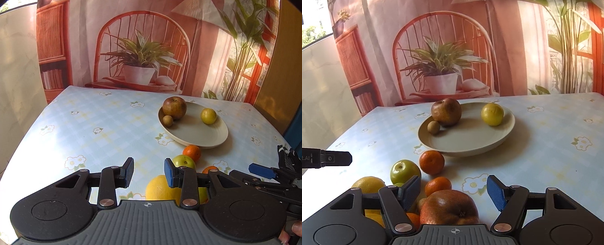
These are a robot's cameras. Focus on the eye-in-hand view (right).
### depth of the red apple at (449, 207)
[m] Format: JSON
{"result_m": 0.118}

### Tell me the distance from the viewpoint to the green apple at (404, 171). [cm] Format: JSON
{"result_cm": 22.2}

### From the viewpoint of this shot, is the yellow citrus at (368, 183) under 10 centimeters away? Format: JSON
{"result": false}

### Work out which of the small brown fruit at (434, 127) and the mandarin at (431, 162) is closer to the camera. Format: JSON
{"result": "mandarin"}

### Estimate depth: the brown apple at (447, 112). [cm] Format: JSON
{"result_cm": 35.4}

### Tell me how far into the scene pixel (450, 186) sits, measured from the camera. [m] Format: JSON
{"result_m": 0.201}

